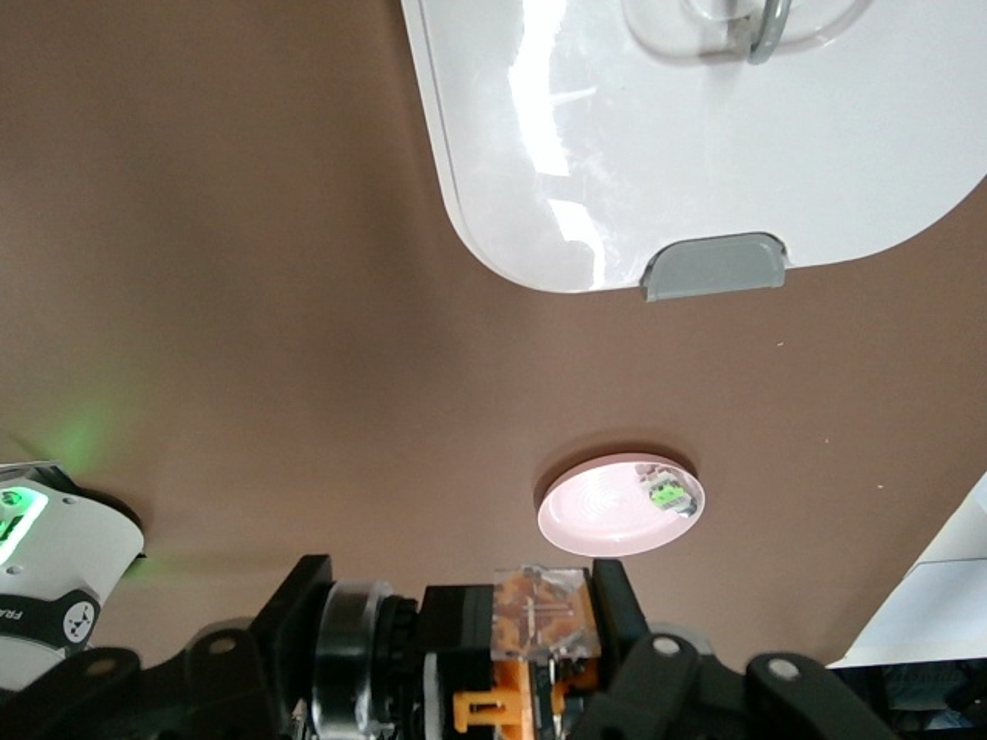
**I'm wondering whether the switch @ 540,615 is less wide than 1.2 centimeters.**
No.

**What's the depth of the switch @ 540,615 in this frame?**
13.0 centimeters.

